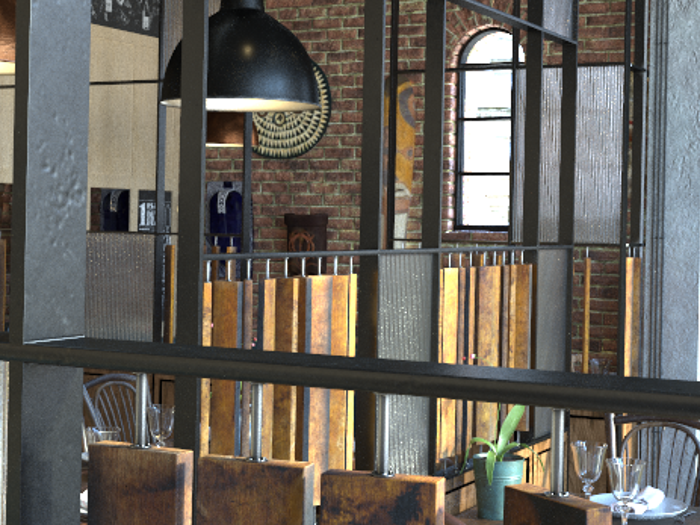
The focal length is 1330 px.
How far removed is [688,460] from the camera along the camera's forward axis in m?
5.00

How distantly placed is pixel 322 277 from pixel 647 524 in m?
1.18

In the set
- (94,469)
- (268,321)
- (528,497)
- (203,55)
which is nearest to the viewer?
(528,497)

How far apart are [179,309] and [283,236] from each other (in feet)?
16.7

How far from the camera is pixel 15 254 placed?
72 centimetres

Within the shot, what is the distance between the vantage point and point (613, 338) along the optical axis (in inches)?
263

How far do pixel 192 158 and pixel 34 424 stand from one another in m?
1.76

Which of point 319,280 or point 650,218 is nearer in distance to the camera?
point 319,280

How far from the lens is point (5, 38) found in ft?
10.3

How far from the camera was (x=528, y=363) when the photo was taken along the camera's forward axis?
4.00 m

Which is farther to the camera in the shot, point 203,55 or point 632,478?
point 632,478

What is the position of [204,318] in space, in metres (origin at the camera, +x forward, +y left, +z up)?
(2.50, 0.27, -0.10)

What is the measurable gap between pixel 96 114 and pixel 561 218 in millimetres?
3608

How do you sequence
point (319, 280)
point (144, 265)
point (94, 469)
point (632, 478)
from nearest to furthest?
point (94, 469) → point (319, 280) → point (632, 478) → point (144, 265)

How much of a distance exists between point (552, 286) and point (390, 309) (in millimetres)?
1155

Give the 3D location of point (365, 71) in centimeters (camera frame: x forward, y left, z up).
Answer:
(311, -3, 45)

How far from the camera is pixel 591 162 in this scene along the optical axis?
490cm

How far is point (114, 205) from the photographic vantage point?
7.40m

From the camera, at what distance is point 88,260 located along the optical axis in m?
6.03

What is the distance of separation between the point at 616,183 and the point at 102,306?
2.42 meters

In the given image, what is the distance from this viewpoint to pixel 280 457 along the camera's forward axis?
2791 mm

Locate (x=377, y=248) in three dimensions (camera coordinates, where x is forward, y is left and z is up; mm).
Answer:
(3101, -64, 32)
